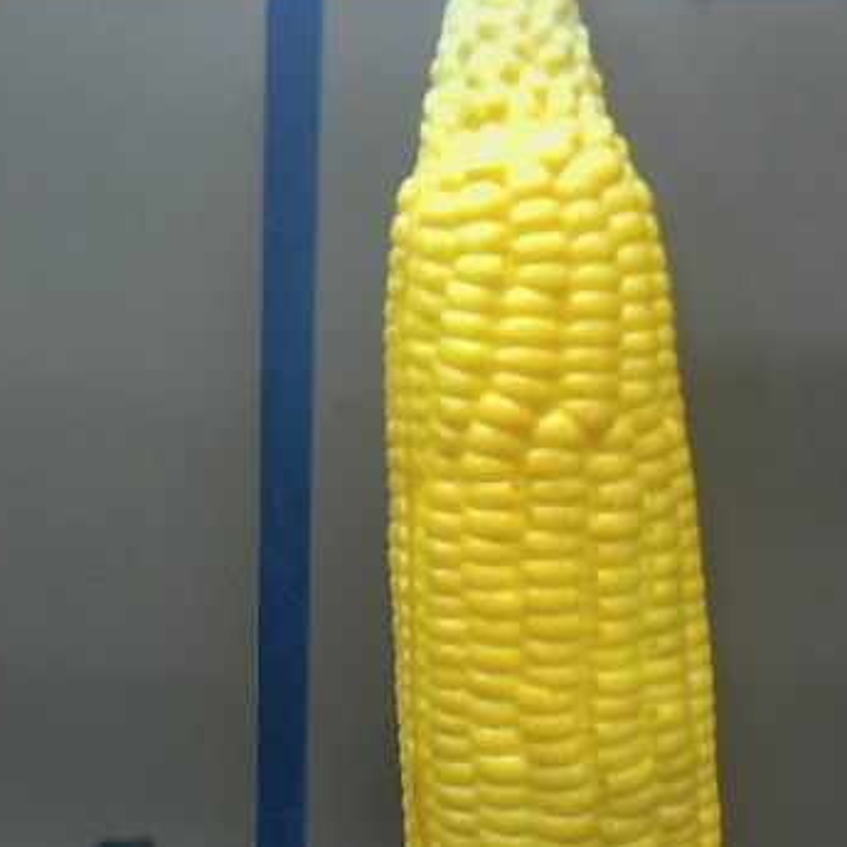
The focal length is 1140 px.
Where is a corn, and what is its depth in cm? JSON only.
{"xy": [545, 560], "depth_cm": 15.4}
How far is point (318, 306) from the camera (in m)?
0.200
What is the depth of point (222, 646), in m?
0.216
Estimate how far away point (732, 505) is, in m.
0.193
